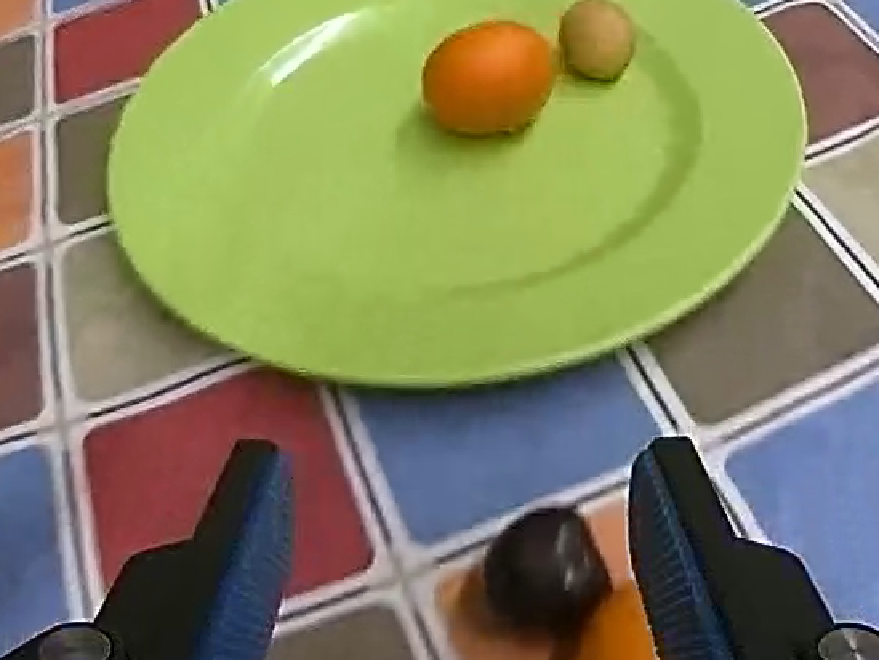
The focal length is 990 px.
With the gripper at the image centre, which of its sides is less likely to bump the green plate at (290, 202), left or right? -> right
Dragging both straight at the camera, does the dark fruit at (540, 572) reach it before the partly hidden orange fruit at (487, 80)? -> yes
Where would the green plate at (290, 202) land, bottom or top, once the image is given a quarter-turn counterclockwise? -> bottom
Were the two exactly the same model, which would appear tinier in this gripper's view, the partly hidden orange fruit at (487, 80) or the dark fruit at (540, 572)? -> the partly hidden orange fruit
